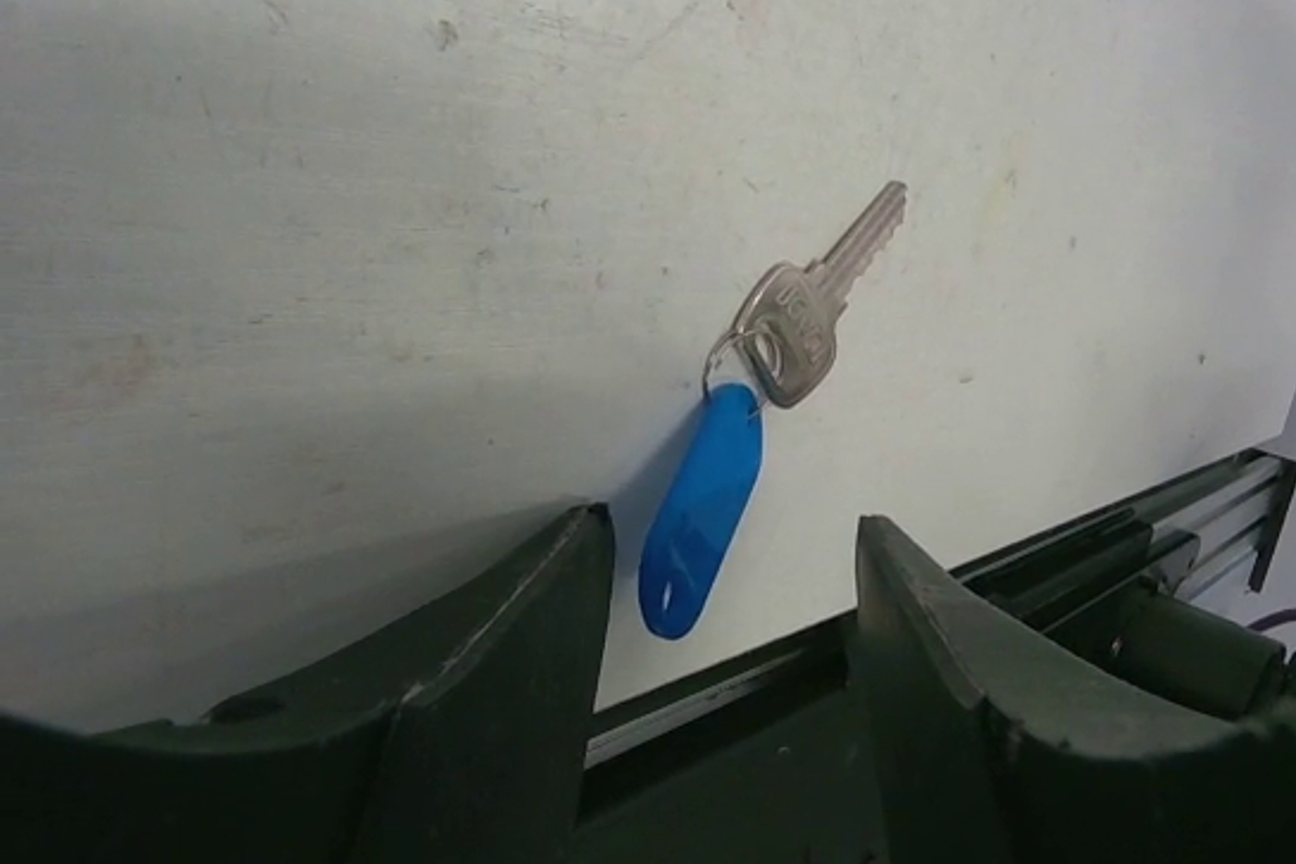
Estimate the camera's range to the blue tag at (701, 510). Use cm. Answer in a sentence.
The camera is separated from the blue tag at (701, 510) by 15.9 centimetres.

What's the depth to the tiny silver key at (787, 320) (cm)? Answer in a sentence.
From the viewpoint of this photo, the tiny silver key at (787, 320) is 17.2 centimetres away.

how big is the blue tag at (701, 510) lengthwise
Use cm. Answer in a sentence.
From one end to the other, the blue tag at (701, 510) is roughly 4.5 centimetres.

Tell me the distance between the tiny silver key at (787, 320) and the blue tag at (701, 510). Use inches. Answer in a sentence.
The segment joining the tiny silver key at (787, 320) and the blue tag at (701, 510) has a length of 1.5 inches.

